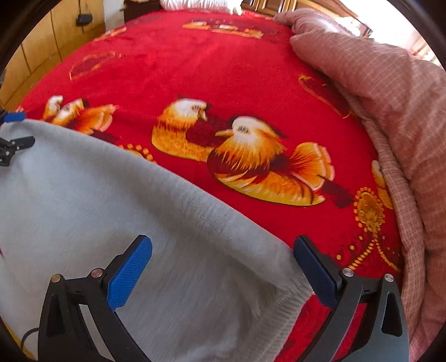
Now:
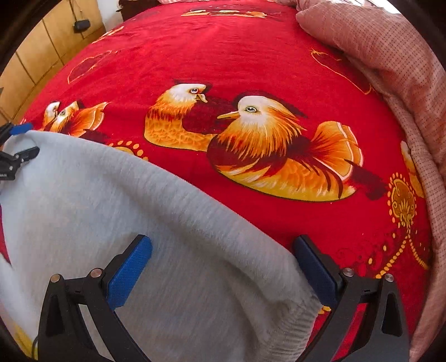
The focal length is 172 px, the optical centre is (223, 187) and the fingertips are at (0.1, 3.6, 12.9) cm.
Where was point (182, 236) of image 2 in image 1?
[186, 229]
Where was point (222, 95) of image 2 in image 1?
[219, 114]
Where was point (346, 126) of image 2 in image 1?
[322, 146]
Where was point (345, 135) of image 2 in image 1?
[320, 154]
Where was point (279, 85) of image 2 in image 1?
[267, 107]
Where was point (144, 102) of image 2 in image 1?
[151, 112]
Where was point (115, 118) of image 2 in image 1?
[123, 123]
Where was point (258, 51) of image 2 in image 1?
[252, 74]
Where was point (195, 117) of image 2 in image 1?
[197, 131]
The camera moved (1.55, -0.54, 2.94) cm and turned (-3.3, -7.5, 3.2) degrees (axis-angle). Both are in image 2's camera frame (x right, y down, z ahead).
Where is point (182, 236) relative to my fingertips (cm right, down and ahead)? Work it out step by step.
Same point in image 1: (186, 229)
Lens distortion: small
Corrected for the turn = (186, 229) rotated by (3.3, 7.5, -3.2) degrees = (211, 219)
Shift in x = 211 - 182 = 29 px
Pixels from centre = 211 - 223 = -12 px
Depth = (focal length · move right - pixels from centre · move ahead) / shift = (172 · 1.55 - (-12) · 2.94) / 29 = (266.6 - (-35.28)) / 29 = 301.88 / 29 = 10.4 cm
Right of the camera ≈ -2.6 cm
Down from the camera ≈ 3.1 cm
From the fingertips = (right, down, depth) - fingertips = (-2.6, 3.1, 10.4) - (0.1, 3.6, 12.9) = (-2.7, -0.5, -2.5) cm
If I closed now, would that point be between the fingertips? maybe
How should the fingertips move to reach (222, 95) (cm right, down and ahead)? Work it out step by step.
Same point in image 1: (219, 114)
Lens distortion: large, but it mostly cancels out here
Corrected for the turn = (219, 114) rotated by (3.3, 7.5, -3.2) degrees = (237, 101)
Shift in x = 237 - 222 = 15 px
Pixels from centre = 237 - 223 = 14 px
Depth = (focal length · move right - pixels from centre · move ahead) / shift = (172 · 1.55 - 14 · 2.94) / 15 = (266.6 - 41.16) / 15 = 225.44 / 15 = 15.0 cm
Right of the camera ≈ -0.1 cm
Down from the camera ≈ -8.9 cm
From the fingertips = (right, down, depth) - fingertips = (-0.1, -8.9, 15.0) - (0.1, 3.6, 12.9) = (-0.2, -12.5, 2.1) cm
If I closed now, would that point be between the fingertips? no
